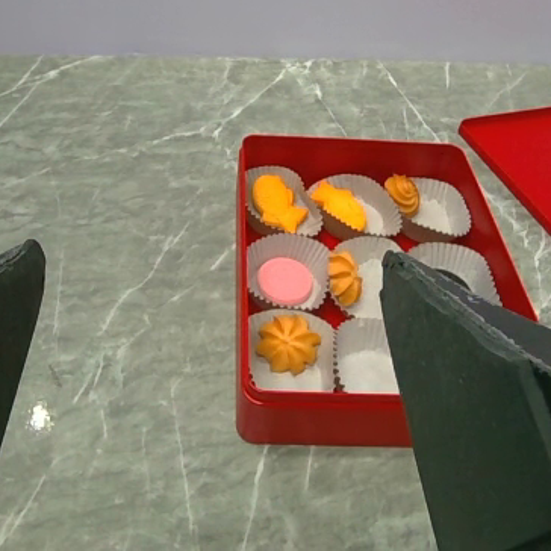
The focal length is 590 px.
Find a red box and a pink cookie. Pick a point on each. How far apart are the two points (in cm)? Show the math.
Red box: pixel (351, 418), depth ≈ 35.9 cm
Pink cookie: pixel (283, 274), depth ≈ 47.7 cm
Gap in the image plane ≈ 7.8 cm
Depth gap = 47.7 - 35.9 = 11.8 cm
Straight-line distance = √(gap in the image plane² + depth gap²) = √(7.8² + 11.8²) = 14.1 cm
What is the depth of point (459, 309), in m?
0.103
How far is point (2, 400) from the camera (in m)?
0.125
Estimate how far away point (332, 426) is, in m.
0.366
